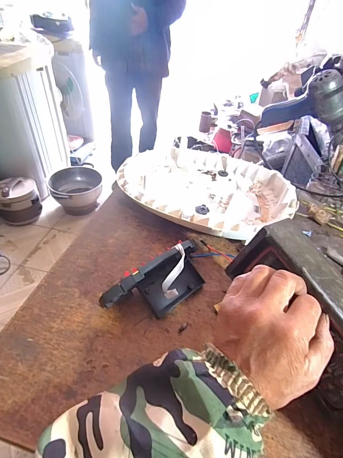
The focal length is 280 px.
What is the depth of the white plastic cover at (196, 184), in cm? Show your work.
Edge pixels: (128, 158), (292, 217)
Physical size ≈ 37.9 cm
Size in pixels = sqrt((292 - 128)^2 + (217 - 158)^2) = 174 px
Distance = focal length * physical size / size in pixels = 280 * 37.9 / 174 = 61.0 cm
